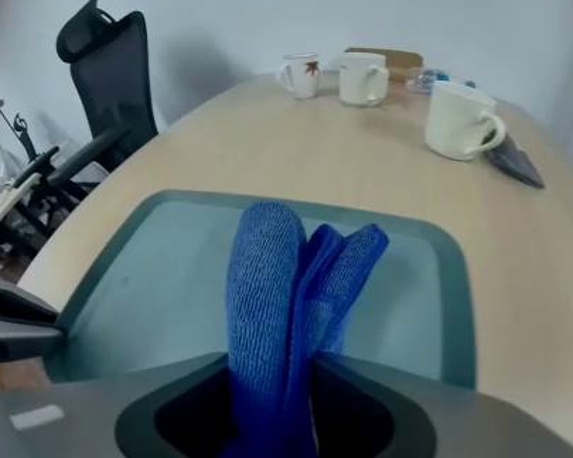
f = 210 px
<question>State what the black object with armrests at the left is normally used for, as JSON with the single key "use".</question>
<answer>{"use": "sitting"}</answer>
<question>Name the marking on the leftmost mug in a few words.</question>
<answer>A reddish-brown leaf shape</answer>
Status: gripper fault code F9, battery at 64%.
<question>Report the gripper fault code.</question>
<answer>The gripper fault code is F9.</answer>
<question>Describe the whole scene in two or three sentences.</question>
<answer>A gripper holds a bunched blue cloth over a green tray on a light wooden table. Three pale mugs and a few other items sit toward the far side of the table. A black office chair stands to the left, against a plain pale wall.</answer>
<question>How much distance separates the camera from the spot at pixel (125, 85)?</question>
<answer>545 millimetres</answer>
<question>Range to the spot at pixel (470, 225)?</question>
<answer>174 millimetres</answer>
